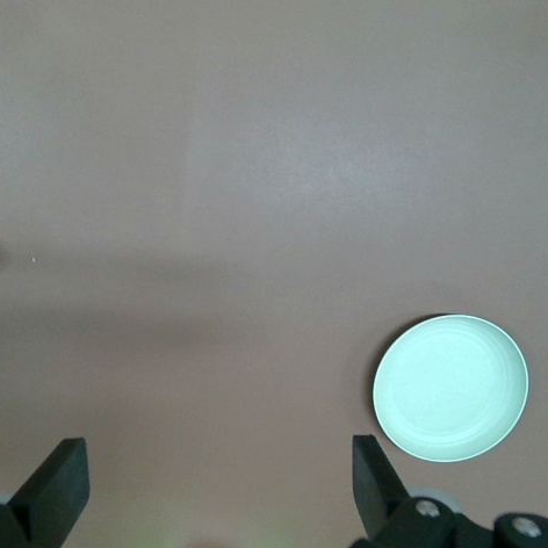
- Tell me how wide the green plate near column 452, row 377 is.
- approximately 224 millimeters
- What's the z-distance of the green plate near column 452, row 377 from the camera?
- approximately 658 millimeters
